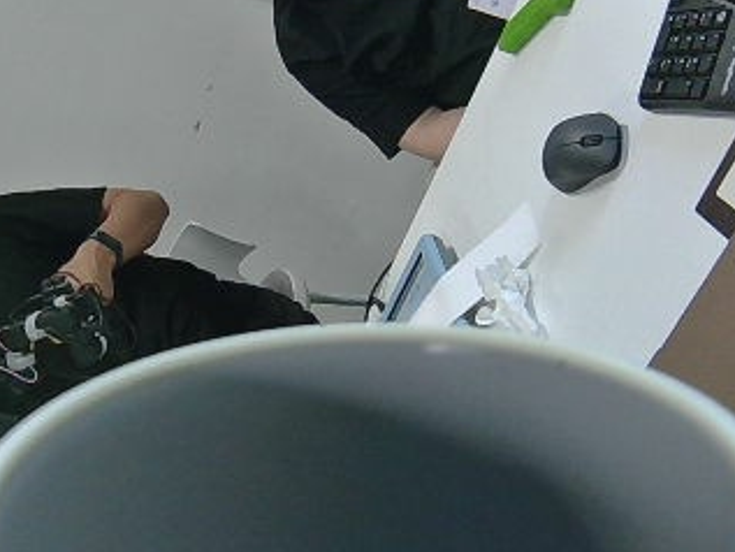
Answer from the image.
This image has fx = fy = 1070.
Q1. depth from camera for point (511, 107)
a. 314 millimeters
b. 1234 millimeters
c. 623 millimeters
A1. b

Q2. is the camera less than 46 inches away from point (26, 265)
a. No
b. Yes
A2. a

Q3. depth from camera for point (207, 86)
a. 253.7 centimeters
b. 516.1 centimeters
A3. a

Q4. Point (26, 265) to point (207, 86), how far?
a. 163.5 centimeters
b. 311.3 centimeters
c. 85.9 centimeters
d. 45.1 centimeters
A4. c

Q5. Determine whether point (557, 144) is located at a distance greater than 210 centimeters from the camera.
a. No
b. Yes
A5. a

